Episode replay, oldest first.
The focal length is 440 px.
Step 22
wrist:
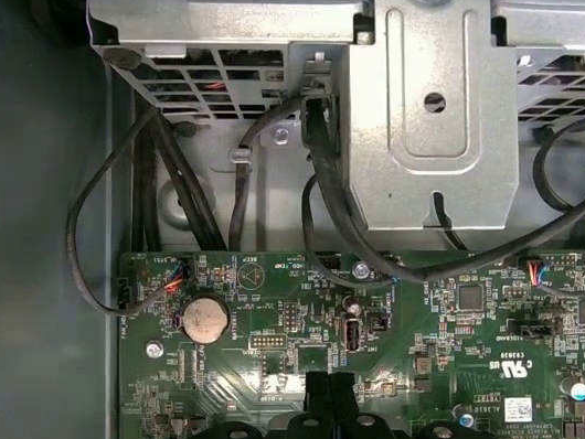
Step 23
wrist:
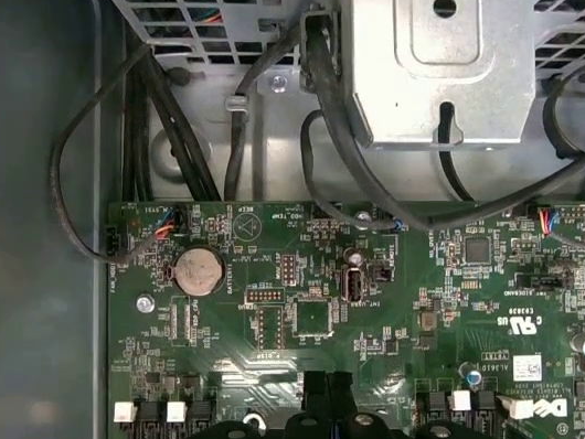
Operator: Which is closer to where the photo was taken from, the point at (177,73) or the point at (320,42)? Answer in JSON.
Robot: {"answer": "point at (320,42)"}
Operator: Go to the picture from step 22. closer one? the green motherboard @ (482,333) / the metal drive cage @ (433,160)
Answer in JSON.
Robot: {"answer": "metal drive cage"}
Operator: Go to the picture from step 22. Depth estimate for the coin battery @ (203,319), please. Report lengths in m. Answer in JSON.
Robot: {"answer_m": 0.195}
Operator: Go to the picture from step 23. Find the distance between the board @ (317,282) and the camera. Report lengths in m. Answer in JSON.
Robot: {"answer_m": 0.192}
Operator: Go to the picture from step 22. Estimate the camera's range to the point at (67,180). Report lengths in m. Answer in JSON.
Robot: {"answer_m": 0.160}
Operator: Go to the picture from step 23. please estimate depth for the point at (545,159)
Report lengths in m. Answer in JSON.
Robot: {"answer_m": 0.208}
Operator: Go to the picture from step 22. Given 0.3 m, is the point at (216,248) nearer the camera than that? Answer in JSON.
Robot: {"answer": true}
